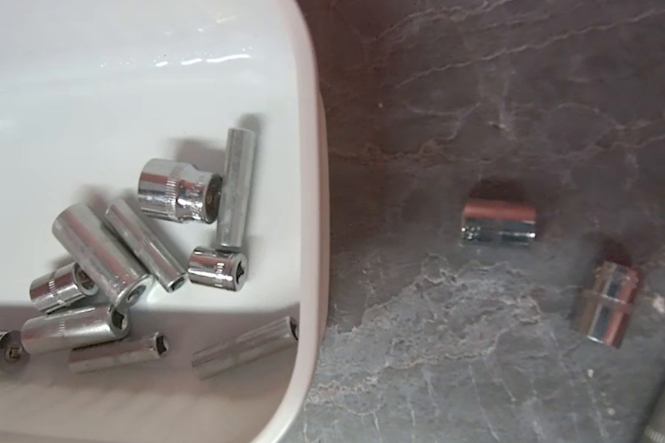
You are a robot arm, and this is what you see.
From the image, the width of the chrome hex socket at (178, 193) is estimated at two centimetres.
The estimated depth of the long chrome socket at (123, 279) from the camera is twenty-two centimetres.
The physical length of the chrome hex socket at (178, 193) comes to roughly three centimetres.
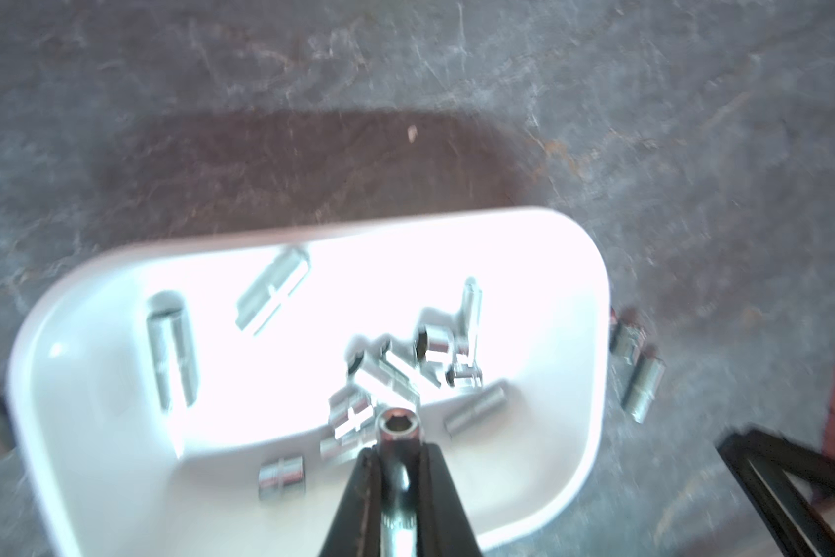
The estimated depth of the slim socket at (651, 367) from the camera is twenty-seven centimetres.
The physical length of the thin chrome socket at (170, 340) comes to roughly five centimetres.
